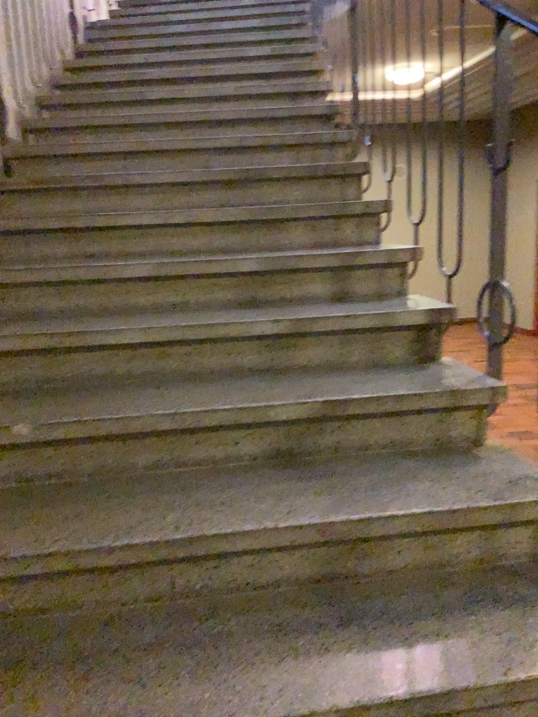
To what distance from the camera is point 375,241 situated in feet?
7.43

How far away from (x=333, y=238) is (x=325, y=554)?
53.3 inches

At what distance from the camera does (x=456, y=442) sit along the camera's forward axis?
5.14ft

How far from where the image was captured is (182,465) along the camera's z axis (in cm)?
150

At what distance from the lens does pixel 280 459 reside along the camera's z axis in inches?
60.1

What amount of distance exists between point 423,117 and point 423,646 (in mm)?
1695

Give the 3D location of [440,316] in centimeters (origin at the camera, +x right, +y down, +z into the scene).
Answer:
(54, -11, 186)

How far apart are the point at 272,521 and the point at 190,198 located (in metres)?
1.60

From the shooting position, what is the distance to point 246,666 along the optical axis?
1.05 metres

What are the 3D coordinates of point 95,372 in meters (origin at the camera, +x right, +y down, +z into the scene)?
(-0.50, 0.06, 1.74)

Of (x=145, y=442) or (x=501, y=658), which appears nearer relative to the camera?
(x=501, y=658)

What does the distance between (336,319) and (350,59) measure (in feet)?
5.45

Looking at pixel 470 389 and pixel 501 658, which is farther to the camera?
pixel 470 389

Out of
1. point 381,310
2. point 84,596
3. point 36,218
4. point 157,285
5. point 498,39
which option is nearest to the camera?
point 84,596

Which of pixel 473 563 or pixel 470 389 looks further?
pixel 470 389

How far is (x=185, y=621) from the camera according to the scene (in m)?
1.18

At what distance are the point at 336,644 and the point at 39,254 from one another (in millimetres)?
1624

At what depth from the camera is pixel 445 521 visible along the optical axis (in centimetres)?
127

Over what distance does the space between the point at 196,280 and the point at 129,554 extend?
43.1 inches

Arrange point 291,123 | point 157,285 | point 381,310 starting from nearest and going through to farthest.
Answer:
1. point 381,310
2. point 157,285
3. point 291,123

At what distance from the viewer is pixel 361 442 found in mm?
1557

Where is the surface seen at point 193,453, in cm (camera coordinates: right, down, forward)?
(-19, 26, 152)

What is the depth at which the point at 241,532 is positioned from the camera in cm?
123
